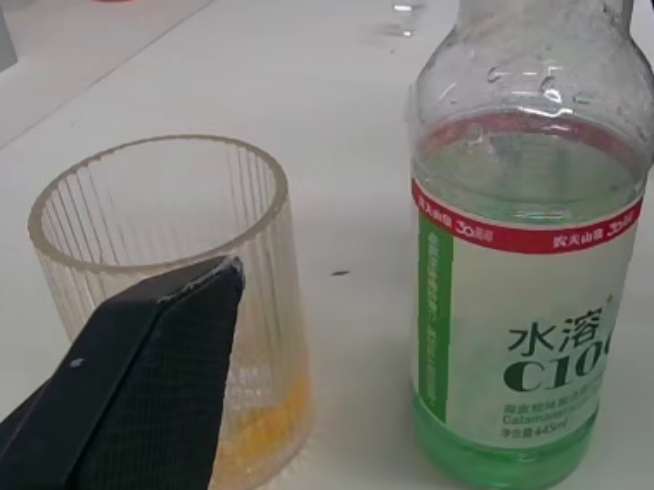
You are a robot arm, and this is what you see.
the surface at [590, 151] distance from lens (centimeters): 15
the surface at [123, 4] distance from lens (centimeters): 62
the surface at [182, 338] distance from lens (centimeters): 8
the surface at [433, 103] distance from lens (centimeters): 16
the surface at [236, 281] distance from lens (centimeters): 10
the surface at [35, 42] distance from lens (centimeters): 56
